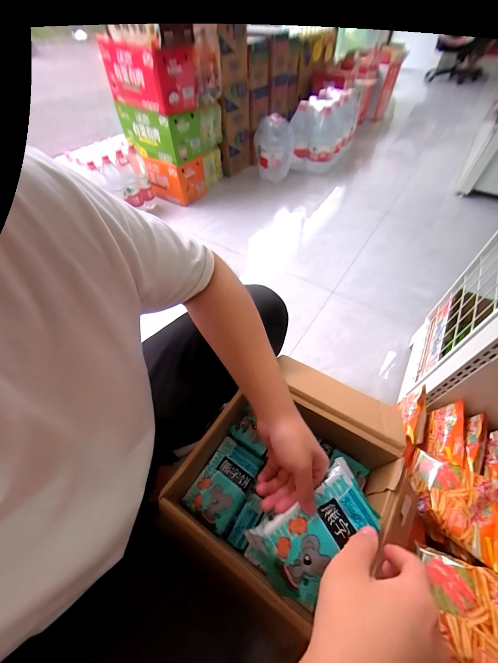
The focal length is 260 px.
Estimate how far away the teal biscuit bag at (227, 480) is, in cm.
48.1
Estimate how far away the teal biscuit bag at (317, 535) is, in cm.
32.5
